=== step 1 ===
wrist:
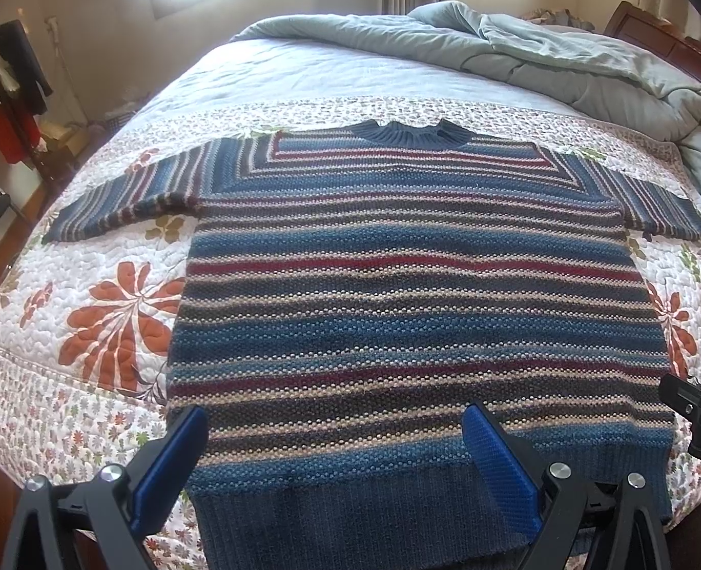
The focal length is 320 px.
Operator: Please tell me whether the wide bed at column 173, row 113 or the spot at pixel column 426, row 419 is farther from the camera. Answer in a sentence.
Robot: The wide bed at column 173, row 113 is the more distant one.
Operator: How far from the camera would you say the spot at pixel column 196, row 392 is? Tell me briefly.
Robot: Approximately 215 mm.
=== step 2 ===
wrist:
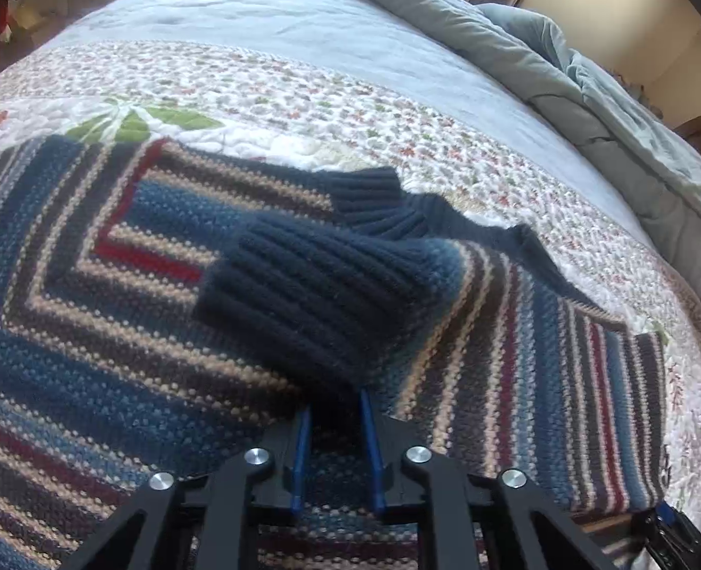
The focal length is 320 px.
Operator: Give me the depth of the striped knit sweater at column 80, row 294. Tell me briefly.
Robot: Its depth is about 104 mm.
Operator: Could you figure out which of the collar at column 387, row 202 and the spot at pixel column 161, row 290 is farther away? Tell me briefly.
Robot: The collar at column 387, row 202 is deeper.
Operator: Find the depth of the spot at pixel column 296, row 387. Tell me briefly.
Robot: Close to 115 mm.
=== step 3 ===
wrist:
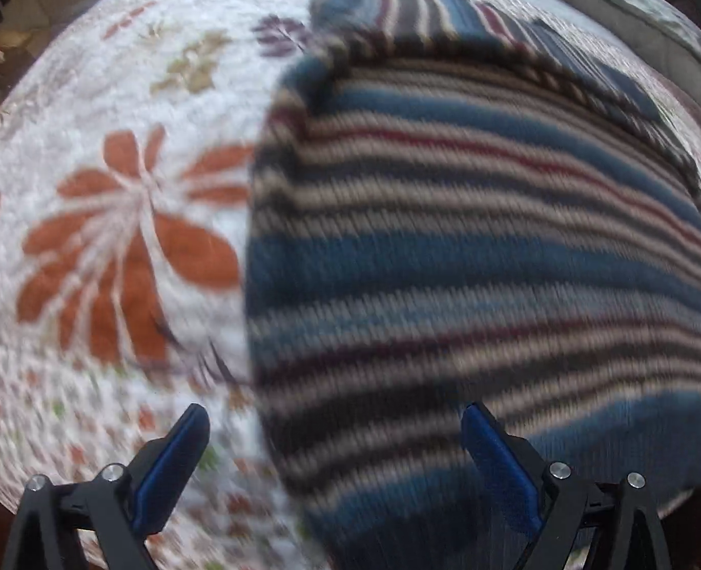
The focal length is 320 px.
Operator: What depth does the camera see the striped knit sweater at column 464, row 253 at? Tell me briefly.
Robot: Close to 146 mm.
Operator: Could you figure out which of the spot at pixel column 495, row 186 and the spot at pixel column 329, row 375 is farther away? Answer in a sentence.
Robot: The more distant is the spot at pixel column 495, row 186.
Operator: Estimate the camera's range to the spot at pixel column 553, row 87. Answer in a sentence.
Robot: The camera is 188 mm from the spot at pixel column 553, row 87.
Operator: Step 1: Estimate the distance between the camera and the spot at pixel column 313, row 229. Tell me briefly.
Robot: The depth is 318 mm.
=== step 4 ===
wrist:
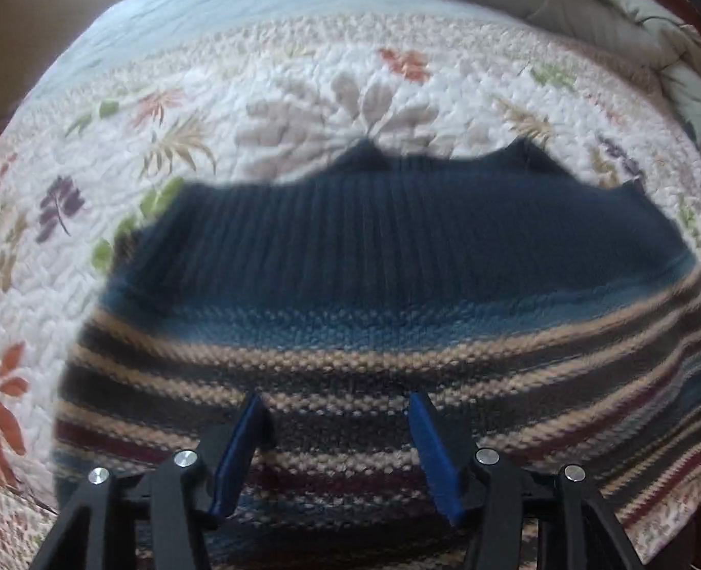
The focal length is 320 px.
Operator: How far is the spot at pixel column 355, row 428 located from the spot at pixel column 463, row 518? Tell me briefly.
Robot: 61 mm
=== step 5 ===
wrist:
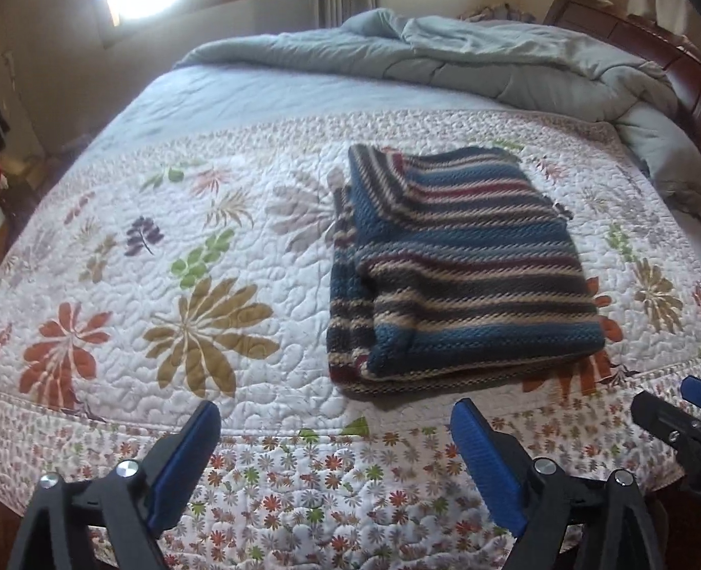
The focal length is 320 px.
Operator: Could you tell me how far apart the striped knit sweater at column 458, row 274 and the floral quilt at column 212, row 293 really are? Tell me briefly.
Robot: roughly 255 mm
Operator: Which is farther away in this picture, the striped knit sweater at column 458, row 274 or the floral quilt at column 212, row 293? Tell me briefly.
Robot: It's the floral quilt.
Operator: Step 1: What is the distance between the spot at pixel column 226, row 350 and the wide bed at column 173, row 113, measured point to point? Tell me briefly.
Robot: approx 745 mm
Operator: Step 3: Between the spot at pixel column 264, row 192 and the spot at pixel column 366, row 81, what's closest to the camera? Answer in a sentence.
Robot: It looks like the spot at pixel column 264, row 192 is nearer.
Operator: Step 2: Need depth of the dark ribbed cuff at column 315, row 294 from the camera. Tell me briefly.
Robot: Depth: 113 mm.
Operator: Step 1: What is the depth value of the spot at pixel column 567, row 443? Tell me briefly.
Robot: The depth is 188 mm.
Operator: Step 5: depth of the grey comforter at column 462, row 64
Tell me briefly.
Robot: Its depth is about 684 mm.
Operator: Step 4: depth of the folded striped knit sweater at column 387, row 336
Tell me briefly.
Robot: Roughly 130 mm from the viewpoint.
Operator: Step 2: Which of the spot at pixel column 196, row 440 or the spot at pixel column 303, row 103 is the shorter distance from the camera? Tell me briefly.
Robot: I'd say the spot at pixel column 196, row 440.
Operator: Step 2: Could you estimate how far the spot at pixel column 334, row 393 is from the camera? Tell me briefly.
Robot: It's about 110 mm away.
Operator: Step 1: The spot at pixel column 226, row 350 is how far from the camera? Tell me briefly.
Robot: 238 mm.
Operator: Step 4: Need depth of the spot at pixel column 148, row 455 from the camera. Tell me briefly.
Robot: Close to 101 mm.
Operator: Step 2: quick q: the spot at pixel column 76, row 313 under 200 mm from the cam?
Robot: Yes
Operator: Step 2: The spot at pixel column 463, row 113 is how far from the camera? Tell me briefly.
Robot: 358 mm.
